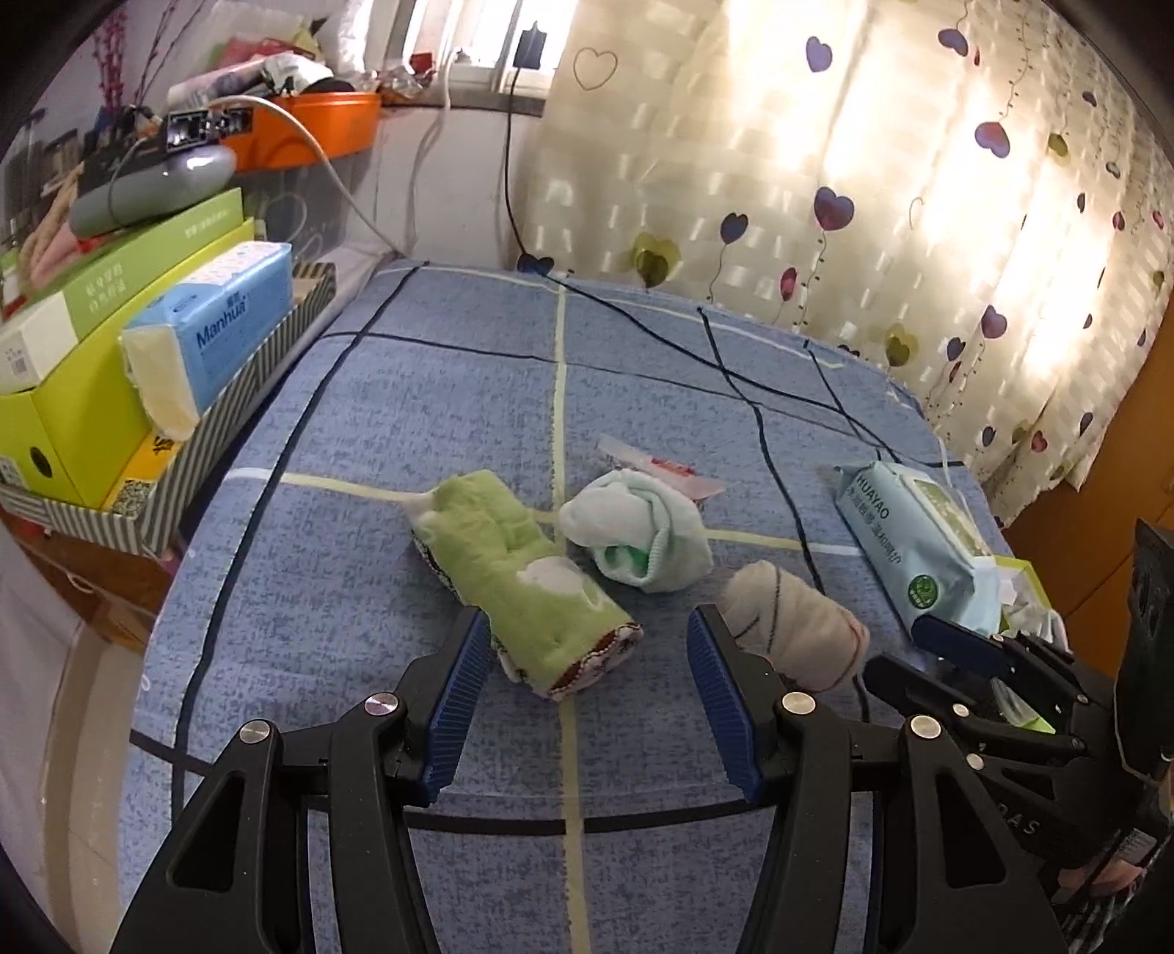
Input: Exceeds 10 centimetres in width: the bundled sock?
Output: no
Input: I need to know which is nearer the camera, the bundled sock or the bed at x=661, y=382.
Output: the bundled sock
Input: What's the straight distance from the bundled sock at x=639, y=536 over to the bed (centimeters)?
Output: 19.8 centimetres
